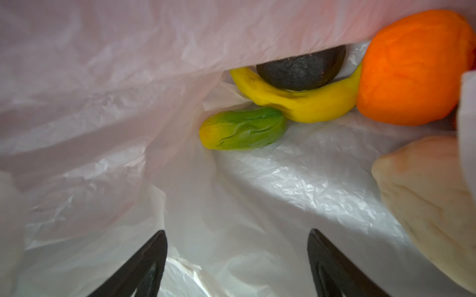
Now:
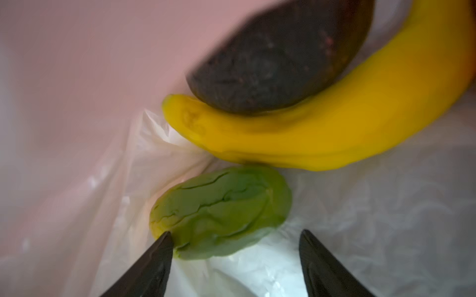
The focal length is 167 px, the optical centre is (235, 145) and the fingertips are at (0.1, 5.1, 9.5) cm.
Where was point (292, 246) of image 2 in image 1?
[274, 159]
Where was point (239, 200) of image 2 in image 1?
[268, 118]
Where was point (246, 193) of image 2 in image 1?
[272, 116]
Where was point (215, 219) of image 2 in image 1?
[252, 126]
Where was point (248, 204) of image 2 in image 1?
[272, 120]
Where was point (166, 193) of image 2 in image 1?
[221, 113]
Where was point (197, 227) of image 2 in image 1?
[241, 127]
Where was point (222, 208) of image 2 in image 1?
[258, 120]
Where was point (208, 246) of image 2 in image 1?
[244, 135]
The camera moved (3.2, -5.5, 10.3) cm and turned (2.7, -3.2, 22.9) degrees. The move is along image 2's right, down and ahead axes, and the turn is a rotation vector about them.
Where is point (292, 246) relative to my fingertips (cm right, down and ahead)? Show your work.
Same point in image 1: (274, 159)
Lens distortion: small
Corrected for the turn = (274, 159) rotated by (-2.7, 3.2, -22.9) degrees = (288, 149)
Parallax in y = 149 - 246 = -97 px
Pixels from centre = 149 - 145 = 4 px
Depth = (focal length · move down - pixels from centre · move ahead) / parallax = (167 · (-5.5) - 4 · 10.3) / (-97) = (-918.5 - 41.2) / (-97) = -959.7 / (-97) = 9.9 cm
Right of the camera ≈ 3.4 cm
Down from the camera ≈ 5.6 cm
Offset = (right, down, depth) - fingertips = (3.4, 5.6, 9.9) - (0.1, 5.1, 9.5) = (3.3, 0.5, 0.4) cm
Between the fingers? maybe
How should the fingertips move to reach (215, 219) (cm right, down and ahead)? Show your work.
Same point in image 1: (252, 126)
Lens distortion: small
Corrected for the turn = (252, 126) rotated by (-2.7, 3.2, -22.9) degrees = (254, 127)
Parallax in y = 127 - 219 = -92 px
Pixels from centre = 127 - 145 = -18 px
Depth = (focal length · move down - pixels from centre · move ahead) / parallax = (167 · (-5.5) - (-18) · 10.3) / (-92) = (-918.5 - (-185.4)) / (-92) = -733.1 / (-92) = 8.0 cm
Right of the camera ≈ -0.9 cm
Down from the camera ≈ 3.3 cm
Offset = (right, down, depth) - fingertips = (-0.9, 3.3, 8.0) - (0.1, 5.1, 9.5) = (-1.0, -1.8, -1.5) cm
Between the fingers? no
